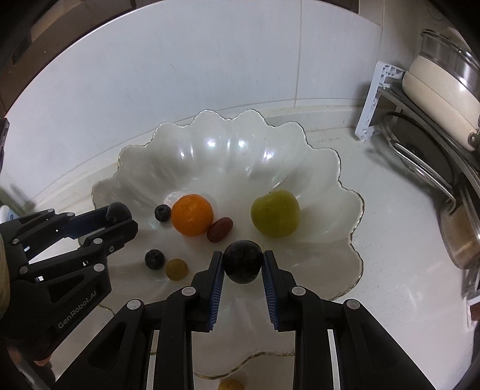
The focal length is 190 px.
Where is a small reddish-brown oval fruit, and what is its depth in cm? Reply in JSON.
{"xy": [219, 229], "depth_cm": 18.9}
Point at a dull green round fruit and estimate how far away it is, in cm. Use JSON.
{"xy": [274, 212], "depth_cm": 16.6}
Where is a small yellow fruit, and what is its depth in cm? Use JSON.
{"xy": [177, 269], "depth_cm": 16.5}
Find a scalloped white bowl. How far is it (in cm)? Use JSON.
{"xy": [228, 144], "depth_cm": 23.9}
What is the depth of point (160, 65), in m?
0.162
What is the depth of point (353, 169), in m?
0.258
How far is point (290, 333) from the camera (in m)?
0.102
